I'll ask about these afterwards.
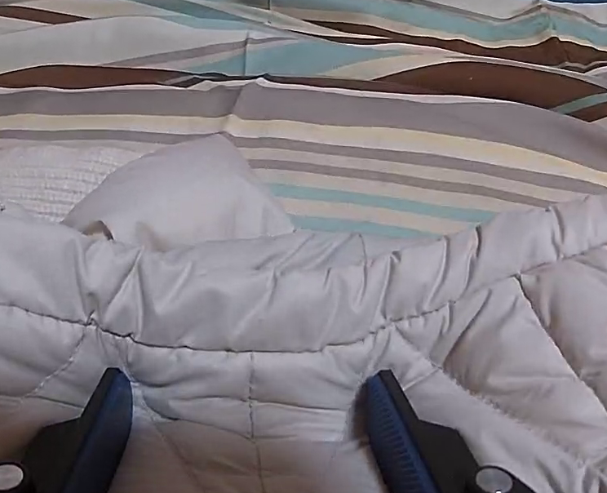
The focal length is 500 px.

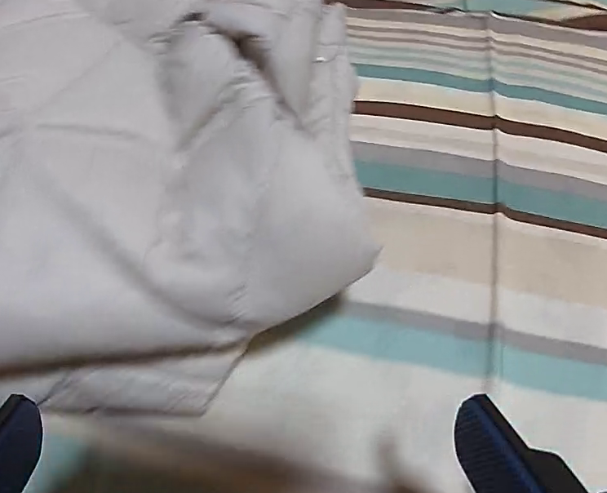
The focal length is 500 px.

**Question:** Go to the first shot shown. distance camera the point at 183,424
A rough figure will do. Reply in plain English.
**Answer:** Close to 11 cm.

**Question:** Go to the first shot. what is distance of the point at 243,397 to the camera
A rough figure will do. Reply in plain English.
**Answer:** Looks like 12 cm.

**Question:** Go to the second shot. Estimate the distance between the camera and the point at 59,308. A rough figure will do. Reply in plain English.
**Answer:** It's about 14 cm away.

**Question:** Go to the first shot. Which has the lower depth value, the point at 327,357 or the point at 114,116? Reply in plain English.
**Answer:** The point at 327,357 is closest.

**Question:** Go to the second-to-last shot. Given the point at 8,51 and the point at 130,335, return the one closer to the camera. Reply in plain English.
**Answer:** The point at 130,335 is closer.

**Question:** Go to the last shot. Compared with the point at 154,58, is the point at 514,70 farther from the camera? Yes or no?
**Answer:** Yes

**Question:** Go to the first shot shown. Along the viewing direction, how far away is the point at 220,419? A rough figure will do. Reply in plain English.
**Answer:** 11 cm from the camera.

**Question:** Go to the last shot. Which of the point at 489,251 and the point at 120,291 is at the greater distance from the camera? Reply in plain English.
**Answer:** That would be the point at 489,251.

